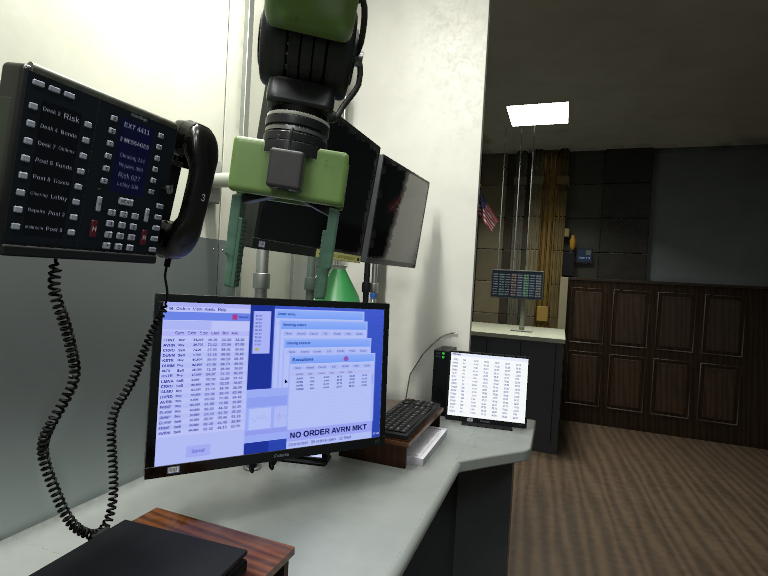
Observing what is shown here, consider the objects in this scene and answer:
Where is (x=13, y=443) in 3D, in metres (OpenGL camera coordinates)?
(-0.683, -0.287, -0.879)

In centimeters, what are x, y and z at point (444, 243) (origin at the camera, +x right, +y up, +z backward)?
(24.9, 18.4, -196.6)

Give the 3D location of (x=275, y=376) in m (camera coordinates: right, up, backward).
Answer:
(-0.235, -0.191, -1.031)

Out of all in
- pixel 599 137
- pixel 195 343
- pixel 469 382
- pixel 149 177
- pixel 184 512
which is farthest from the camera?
pixel 599 137

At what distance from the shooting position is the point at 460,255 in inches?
76.48

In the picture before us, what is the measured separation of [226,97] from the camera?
1365 mm

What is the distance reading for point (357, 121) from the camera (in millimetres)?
2100

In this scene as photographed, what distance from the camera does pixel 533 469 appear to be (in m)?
3.831

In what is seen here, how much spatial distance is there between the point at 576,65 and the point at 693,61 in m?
0.724

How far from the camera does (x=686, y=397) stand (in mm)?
4888

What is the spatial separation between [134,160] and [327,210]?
1.095 feet

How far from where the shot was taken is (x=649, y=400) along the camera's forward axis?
5005 millimetres

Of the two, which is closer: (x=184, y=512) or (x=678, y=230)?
(x=184, y=512)

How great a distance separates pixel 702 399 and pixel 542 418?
6.324 feet

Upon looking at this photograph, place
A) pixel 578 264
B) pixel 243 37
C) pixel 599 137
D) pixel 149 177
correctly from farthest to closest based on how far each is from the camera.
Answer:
pixel 578 264 > pixel 599 137 > pixel 243 37 > pixel 149 177

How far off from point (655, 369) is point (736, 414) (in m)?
0.817

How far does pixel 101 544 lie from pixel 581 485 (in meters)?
3.620

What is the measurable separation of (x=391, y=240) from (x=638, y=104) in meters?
3.332

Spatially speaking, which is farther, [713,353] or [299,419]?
[713,353]

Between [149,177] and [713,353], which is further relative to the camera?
[713,353]

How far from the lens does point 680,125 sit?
4329 mm

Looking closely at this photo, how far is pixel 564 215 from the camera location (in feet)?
17.206

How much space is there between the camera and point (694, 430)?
4864 millimetres
